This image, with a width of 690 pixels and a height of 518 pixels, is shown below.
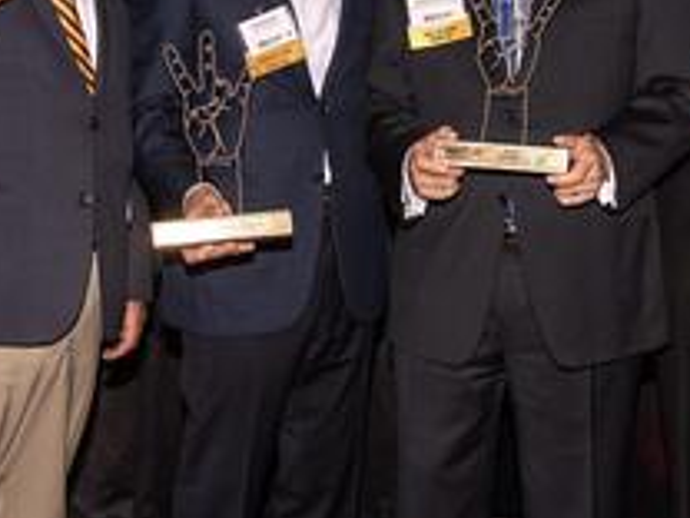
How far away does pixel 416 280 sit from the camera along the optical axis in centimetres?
389

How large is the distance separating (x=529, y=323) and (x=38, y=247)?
975 mm

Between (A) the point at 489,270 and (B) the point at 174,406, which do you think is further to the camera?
(B) the point at 174,406

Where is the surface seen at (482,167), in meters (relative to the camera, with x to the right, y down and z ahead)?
(0.26, -0.17, 3.63)

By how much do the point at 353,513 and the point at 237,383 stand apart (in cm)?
49

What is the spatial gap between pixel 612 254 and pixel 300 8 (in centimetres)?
86

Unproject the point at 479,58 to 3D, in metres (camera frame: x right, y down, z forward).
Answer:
(0.27, -0.40, 3.82)

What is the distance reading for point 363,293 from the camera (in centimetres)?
413

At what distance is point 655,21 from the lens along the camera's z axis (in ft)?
12.6

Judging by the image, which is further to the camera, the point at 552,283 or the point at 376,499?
the point at 376,499

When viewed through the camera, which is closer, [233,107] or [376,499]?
[233,107]

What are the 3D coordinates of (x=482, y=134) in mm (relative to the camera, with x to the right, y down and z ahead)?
(275, -248, 3808)

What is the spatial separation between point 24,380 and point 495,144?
1038 millimetres

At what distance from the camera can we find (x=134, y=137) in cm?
400

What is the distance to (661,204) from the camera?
4.17 m

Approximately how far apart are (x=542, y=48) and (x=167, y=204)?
825 mm

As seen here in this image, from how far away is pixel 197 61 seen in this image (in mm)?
4016

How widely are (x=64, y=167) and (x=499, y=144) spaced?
2.78 ft

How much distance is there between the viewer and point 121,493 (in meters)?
5.70

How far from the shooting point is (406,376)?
393 centimetres

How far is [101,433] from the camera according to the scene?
571cm
